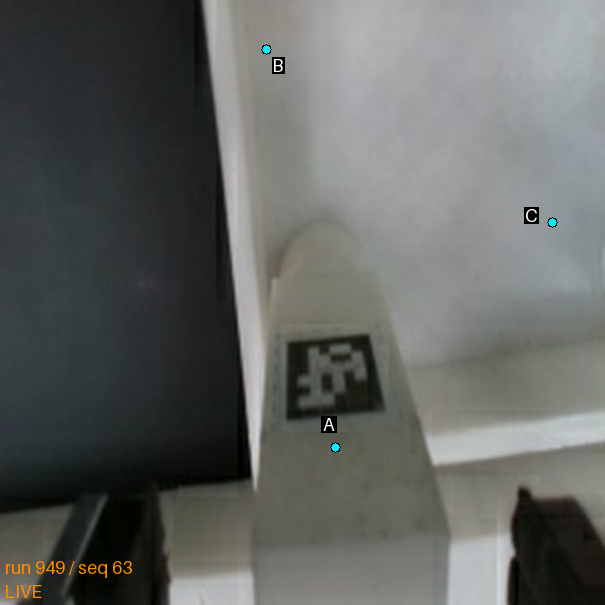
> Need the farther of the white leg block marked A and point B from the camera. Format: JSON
{"estimate": "point B"}
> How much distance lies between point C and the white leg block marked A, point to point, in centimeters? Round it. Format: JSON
{"estimate_cm": 11}
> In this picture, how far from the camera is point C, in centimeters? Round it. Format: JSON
{"estimate_cm": 15}
